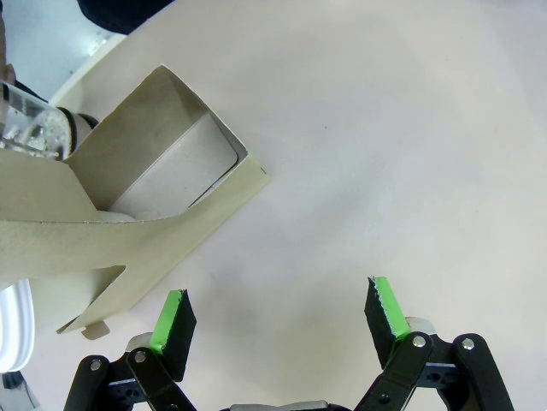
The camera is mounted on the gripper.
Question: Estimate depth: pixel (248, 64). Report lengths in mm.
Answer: roughly 259 mm

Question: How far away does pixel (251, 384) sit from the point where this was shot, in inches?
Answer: roughly 9.4 in

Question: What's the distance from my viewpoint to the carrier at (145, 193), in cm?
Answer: roughly 26.3 cm

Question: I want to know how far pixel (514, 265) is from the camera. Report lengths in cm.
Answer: roughly 21.3 cm

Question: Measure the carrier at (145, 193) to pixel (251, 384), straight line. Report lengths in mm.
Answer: roughly 192 mm

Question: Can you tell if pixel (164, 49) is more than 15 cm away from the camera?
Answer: yep

